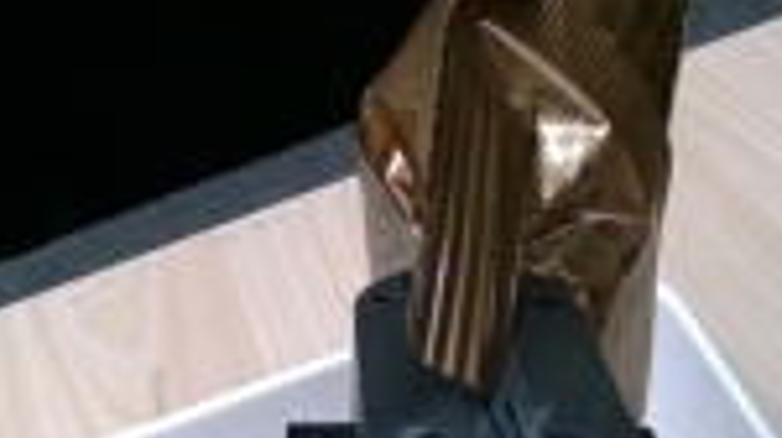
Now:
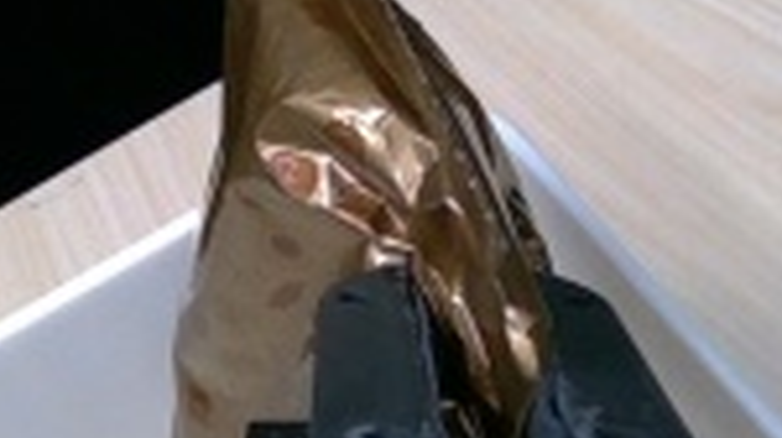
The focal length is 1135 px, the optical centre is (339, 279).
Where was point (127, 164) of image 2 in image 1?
[304, 223]
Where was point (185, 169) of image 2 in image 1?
[351, 237]
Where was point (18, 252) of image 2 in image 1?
[205, 279]
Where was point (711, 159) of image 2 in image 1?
out of view
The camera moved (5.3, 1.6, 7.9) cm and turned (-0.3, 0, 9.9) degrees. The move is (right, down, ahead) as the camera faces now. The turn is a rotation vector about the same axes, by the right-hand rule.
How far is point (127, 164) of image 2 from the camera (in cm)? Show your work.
Match in image 1: (304, 223)
Lens distortion: small
With the camera's turn undone = (304, 223) rotated by (0.3, 0, -9.9) degrees = (294, 224)
Parallax in x = 294 - 127 = 167 px
Pixels from centre = 294 - 339 = -45 px
Depth = (focal length · move right - pixels from centre · move ahead) / parallax = (1135 · 5.3 - (-45) · 7.9) / 167 = (6015.5 - (-355.5)) / 167 = 6371 / 167 = 38.1 cm
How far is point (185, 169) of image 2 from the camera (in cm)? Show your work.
Match in image 1: (351, 237)
Lens distortion: small
With the camera's turn undone = (351, 237) rotated by (0.3, 0, -9.9) degrees = (343, 230)
Parallax in x = 343 - 185 = 158 px
Pixels from centre = 343 - 339 = 4 px
Depth = (focal length · move right - pixels from centre · move ahead) / parallax = (1135 · 5.3 - 4 · 7.9) / 158 = (6015.5 - 31.6) / 158 = 5983.9 / 158 = 37.9 cm
